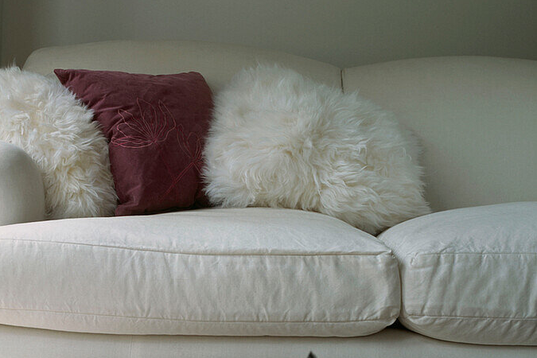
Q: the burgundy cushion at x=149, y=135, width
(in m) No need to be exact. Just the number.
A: 0.3
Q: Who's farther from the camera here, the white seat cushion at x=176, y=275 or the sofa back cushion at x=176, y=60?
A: sofa back cushion
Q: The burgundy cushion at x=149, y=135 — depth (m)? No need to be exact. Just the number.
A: 2.5
